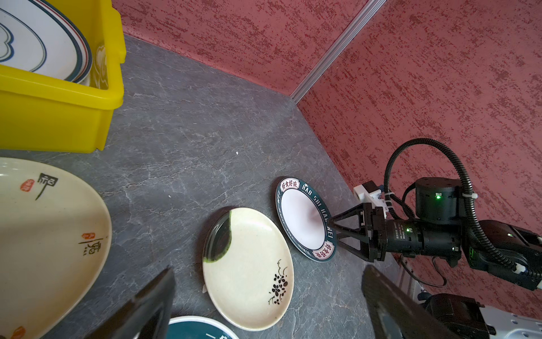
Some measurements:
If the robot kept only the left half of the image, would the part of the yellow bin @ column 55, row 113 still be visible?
yes
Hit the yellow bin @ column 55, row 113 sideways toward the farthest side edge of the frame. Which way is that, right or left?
right
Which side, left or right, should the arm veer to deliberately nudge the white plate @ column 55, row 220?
left
